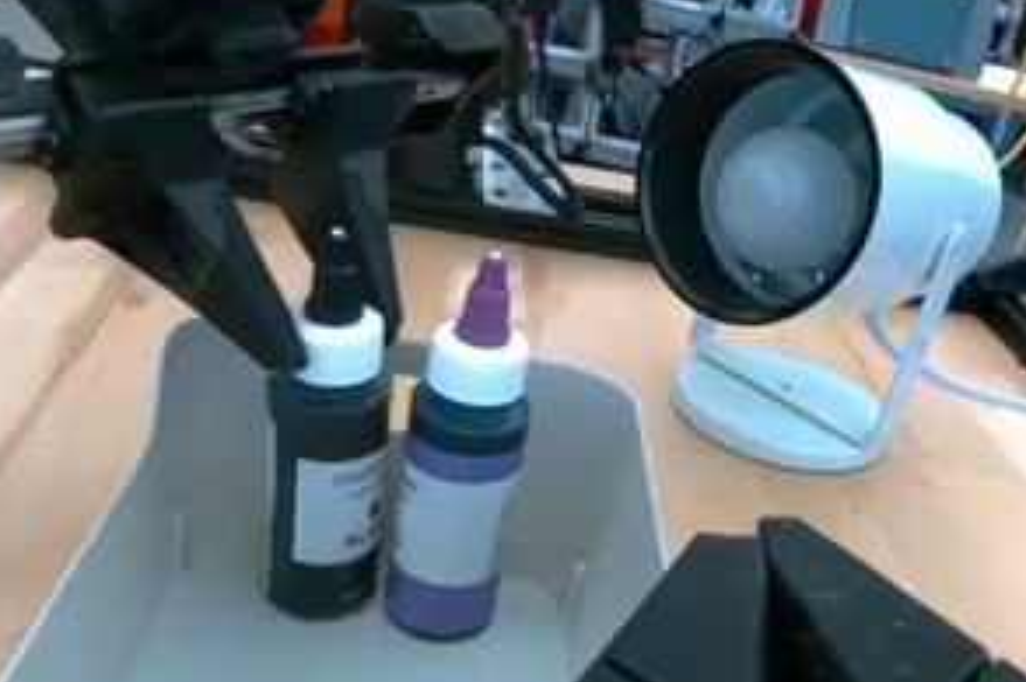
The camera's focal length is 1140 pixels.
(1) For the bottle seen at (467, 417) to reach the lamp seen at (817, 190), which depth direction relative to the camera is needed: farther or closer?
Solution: Farther.
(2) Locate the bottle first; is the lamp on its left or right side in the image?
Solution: Right.
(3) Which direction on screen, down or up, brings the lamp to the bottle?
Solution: Down.
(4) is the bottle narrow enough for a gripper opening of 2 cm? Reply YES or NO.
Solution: NO.
